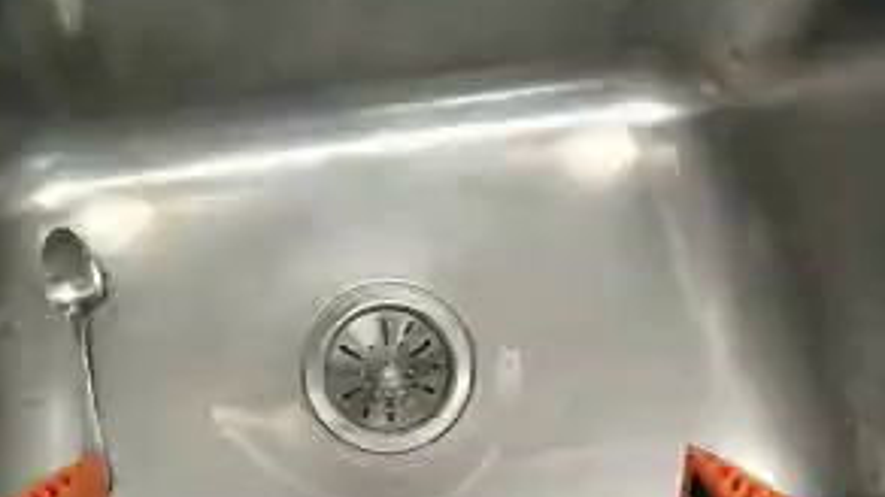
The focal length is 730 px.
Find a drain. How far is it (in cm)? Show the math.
Position in the image: (392, 356)
Endpoints: (387, 283), (387, 453)
Size in pixels = 453 − 283 = 170 px
Actual size ≈ 11.4 cm
Distance from the camera = focal length × actual size / size in pixels = 730 × 11.4 / 170 = 49.0 cm
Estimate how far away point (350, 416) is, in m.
0.476
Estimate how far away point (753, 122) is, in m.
0.477
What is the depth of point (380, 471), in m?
0.465
